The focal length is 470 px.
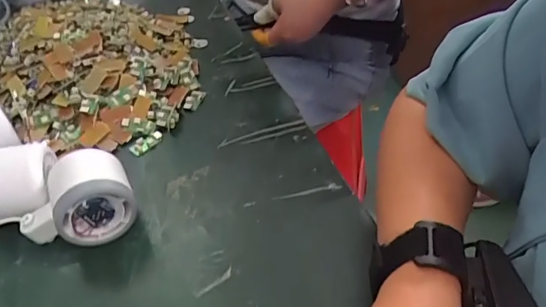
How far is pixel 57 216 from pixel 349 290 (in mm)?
215

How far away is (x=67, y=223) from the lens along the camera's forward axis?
1.137 ft

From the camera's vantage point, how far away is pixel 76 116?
0.46 meters

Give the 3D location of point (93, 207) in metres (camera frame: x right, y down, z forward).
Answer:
(-0.133, 0.040, 0.350)

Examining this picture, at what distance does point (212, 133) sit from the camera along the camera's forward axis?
44.9 centimetres

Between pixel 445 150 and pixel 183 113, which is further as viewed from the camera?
pixel 183 113

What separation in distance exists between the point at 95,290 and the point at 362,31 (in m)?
0.62

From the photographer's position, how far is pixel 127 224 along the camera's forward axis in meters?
0.37

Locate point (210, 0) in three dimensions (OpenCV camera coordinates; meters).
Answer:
(-0.092, -0.225, 0.701)

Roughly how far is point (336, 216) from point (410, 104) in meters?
0.11

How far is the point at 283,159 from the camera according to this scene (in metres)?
0.43

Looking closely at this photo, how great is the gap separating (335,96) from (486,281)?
553 millimetres

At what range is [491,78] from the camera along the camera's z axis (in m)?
0.32

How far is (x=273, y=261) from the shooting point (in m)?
0.35

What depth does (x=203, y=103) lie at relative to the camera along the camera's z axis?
19.40 inches

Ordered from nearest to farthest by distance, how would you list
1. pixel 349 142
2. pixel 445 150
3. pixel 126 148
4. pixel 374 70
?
pixel 445 150
pixel 126 148
pixel 374 70
pixel 349 142

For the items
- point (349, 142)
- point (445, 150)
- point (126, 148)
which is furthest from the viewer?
point (349, 142)

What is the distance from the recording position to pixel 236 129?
1.501ft

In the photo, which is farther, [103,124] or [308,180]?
[103,124]

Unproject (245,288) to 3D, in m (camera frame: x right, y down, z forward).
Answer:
(-0.020, 0.096, 0.336)

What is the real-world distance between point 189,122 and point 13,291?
21.1 centimetres

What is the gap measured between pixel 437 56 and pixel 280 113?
16.7 centimetres

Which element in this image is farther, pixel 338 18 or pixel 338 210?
pixel 338 18
